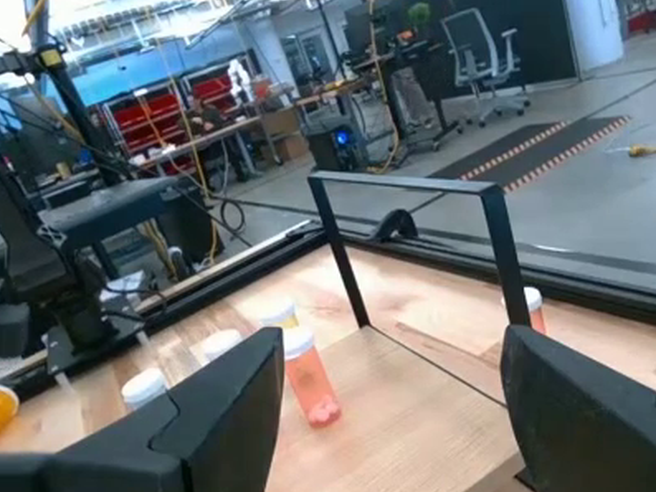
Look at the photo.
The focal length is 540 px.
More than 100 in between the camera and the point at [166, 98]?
yes
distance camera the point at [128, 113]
Around 4459 mm.
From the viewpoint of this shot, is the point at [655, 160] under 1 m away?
no
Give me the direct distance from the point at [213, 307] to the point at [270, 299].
~93 mm
